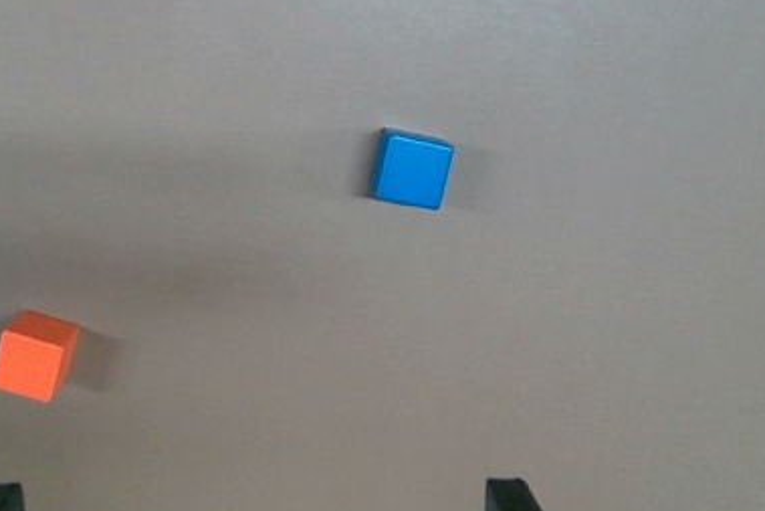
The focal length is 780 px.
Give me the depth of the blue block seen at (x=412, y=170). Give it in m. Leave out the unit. 0.583
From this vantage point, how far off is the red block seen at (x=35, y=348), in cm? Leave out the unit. 60.7
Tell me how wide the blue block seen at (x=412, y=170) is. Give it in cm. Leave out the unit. 5.4
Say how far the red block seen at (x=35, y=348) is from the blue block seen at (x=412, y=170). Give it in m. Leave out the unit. 0.322
